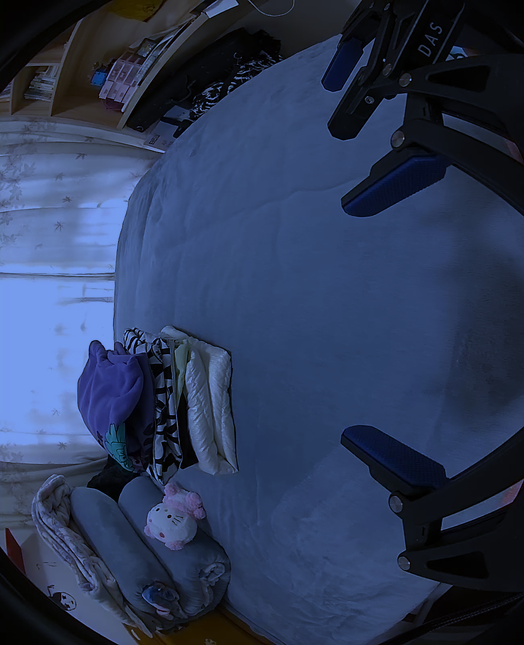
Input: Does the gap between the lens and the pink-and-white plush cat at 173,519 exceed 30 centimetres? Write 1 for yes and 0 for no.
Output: 1
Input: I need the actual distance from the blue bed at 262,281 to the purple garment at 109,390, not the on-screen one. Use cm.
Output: 36
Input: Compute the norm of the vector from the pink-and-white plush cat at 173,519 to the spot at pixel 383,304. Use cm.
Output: 75
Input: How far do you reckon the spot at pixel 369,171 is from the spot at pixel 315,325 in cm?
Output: 24
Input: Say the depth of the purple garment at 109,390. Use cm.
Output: 39
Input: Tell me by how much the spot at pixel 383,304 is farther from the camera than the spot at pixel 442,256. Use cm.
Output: 5
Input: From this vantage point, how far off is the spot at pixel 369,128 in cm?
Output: 28
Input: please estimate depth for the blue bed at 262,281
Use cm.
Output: 42
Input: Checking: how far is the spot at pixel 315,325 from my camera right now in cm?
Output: 35
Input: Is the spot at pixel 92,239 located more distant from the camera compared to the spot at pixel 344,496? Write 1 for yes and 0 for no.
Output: 1
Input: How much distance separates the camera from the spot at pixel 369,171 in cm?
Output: 29
